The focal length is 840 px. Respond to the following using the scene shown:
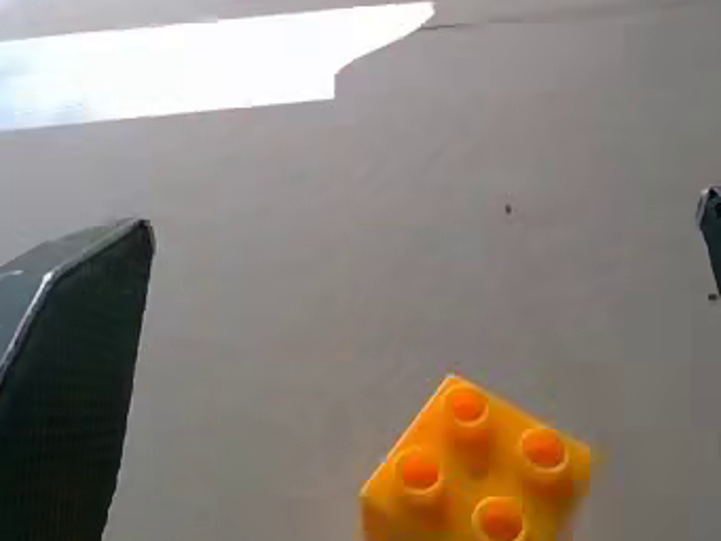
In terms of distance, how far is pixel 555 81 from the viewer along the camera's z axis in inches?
11.56

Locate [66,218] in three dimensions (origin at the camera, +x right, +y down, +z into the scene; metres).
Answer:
(-0.090, -0.016, 0.256)

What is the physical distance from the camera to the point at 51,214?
0.26 m

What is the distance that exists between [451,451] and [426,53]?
0.637 feet

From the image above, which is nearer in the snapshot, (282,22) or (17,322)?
(17,322)

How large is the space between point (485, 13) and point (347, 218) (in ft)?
0.43

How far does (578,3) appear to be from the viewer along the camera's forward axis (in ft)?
1.09

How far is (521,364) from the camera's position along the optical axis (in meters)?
0.21

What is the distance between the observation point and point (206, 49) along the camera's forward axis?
0.32 meters

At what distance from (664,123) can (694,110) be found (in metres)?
0.01

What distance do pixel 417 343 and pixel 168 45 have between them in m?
0.18

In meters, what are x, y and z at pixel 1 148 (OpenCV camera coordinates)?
(-0.125, -0.042, 0.286)

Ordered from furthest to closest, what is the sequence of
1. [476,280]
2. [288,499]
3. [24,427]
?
1. [476,280]
2. [288,499]
3. [24,427]

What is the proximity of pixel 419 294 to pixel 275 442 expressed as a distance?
5.7cm

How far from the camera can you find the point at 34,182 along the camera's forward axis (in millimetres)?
271

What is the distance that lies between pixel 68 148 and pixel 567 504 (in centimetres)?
20.8

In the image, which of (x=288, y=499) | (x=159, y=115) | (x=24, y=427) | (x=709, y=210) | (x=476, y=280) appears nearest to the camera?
(x=24, y=427)

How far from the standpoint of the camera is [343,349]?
0.697 feet

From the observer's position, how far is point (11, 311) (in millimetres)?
72

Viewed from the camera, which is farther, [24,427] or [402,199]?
[402,199]

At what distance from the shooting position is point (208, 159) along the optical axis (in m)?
0.27

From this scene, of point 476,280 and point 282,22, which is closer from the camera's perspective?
point 476,280

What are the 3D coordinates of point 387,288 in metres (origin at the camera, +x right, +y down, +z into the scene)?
(0.007, 0.004, 0.227)
